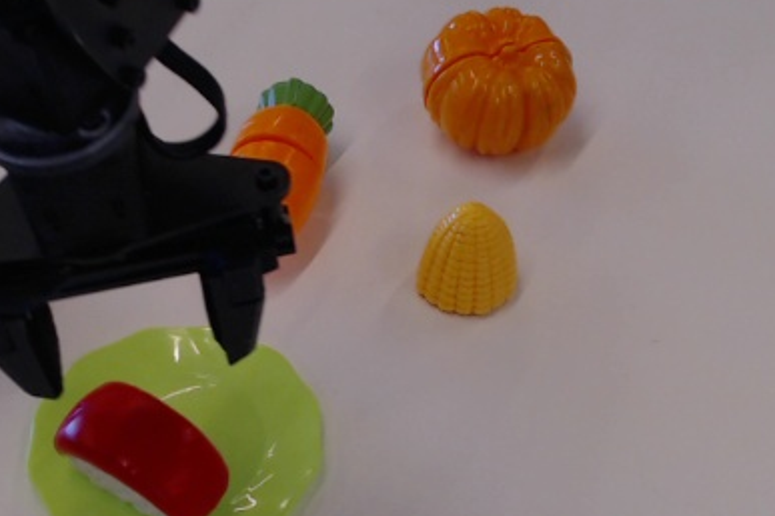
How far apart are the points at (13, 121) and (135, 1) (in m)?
0.043
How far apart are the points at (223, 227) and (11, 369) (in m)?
0.075
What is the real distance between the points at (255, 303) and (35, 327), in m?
0.064
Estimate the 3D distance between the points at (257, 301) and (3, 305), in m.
0.068
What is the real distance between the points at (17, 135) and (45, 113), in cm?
1.3
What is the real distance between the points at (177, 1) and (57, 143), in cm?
4.1
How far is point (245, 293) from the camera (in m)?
0.329
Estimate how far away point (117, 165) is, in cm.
28.3
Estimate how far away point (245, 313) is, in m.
0.337
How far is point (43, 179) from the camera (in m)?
0.271
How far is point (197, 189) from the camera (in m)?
0.317
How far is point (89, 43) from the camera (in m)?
0.241
